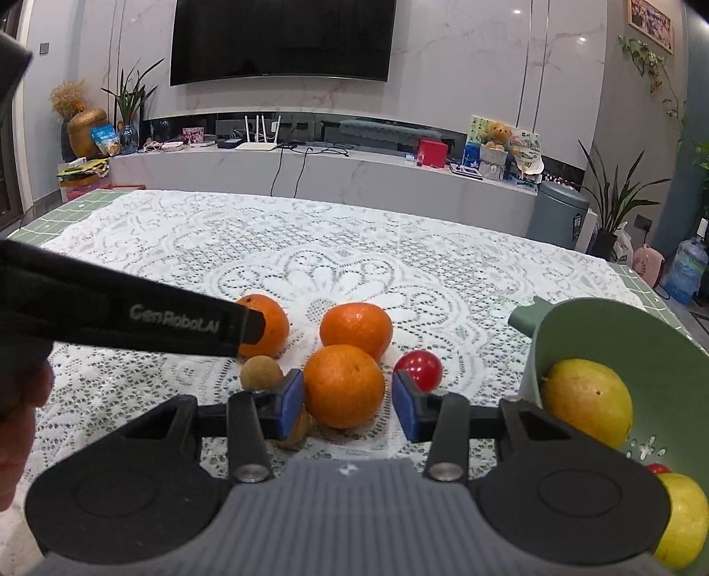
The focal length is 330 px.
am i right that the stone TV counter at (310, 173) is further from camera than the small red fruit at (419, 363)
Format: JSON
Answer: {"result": true}
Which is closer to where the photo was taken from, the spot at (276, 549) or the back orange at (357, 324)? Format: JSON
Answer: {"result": "spot at (276, 549)"}
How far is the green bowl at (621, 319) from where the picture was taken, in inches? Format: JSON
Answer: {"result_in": 6.6}
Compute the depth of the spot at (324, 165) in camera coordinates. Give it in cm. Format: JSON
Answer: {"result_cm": 145.2}
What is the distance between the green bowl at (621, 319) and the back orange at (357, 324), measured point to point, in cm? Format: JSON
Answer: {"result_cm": 18.1}
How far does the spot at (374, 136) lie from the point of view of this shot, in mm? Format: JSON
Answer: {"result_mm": 1625}
